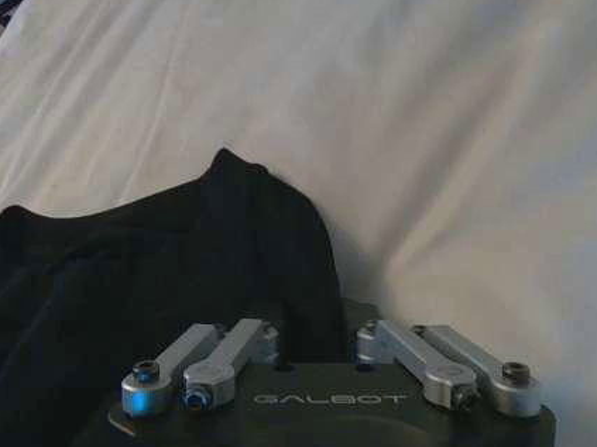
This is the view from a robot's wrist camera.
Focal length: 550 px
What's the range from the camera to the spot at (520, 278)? Estimated at 175 mm.
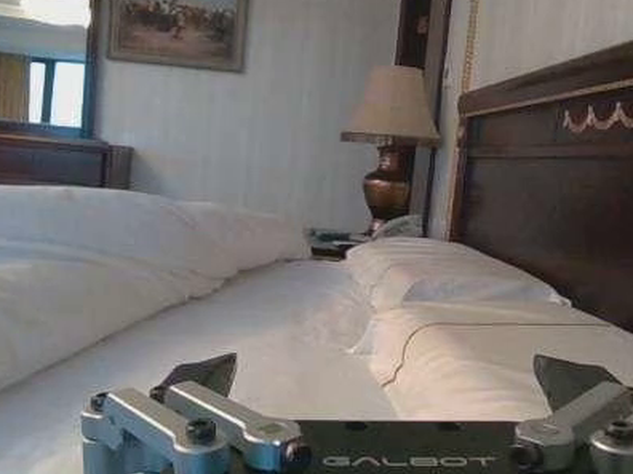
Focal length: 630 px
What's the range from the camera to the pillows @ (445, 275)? Estimated at 1376 mm.
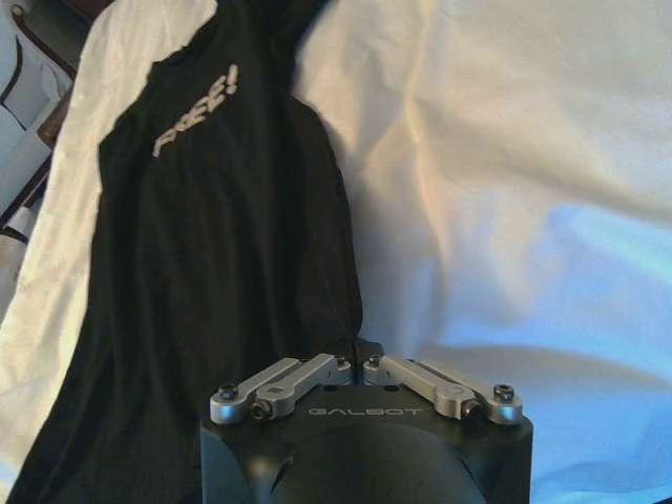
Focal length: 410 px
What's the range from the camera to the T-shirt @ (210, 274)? Estimated at 380 mm.
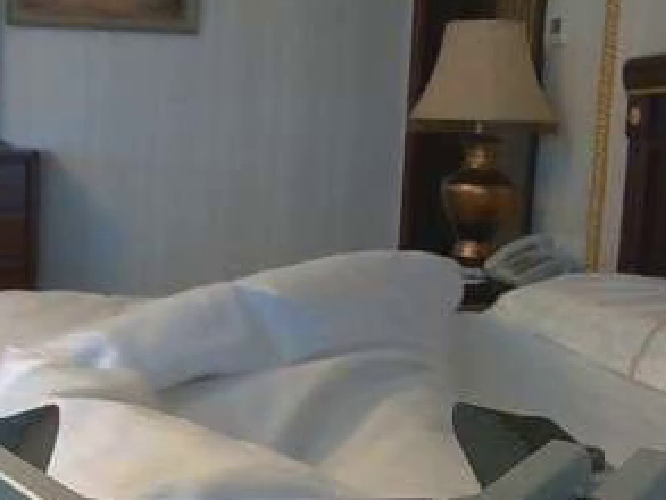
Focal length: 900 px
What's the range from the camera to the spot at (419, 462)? Estimated at 674 mm.
